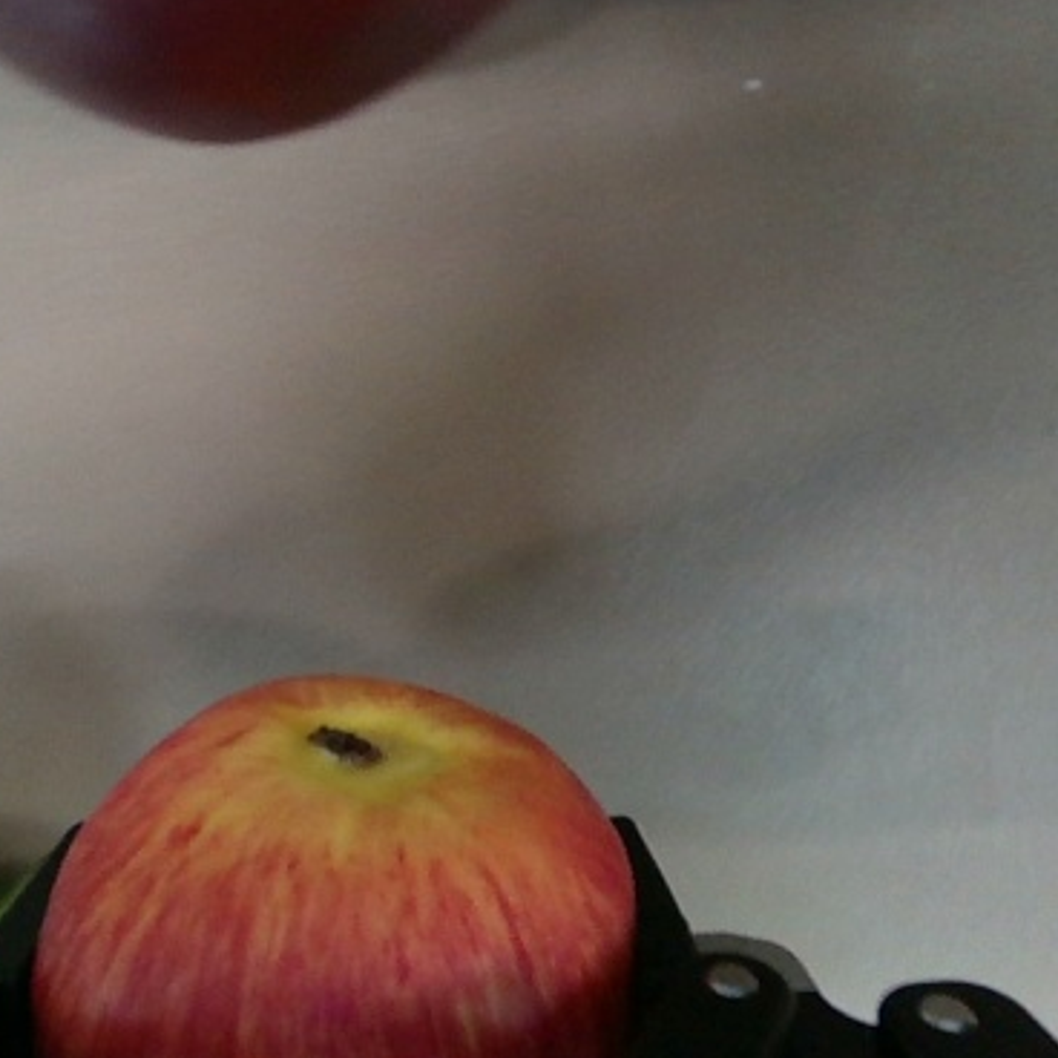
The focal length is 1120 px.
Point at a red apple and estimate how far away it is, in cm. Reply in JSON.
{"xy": [349, 901], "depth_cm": 10.7}
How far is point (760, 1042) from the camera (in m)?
0.10
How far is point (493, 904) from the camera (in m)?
0.11
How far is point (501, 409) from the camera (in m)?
0.14
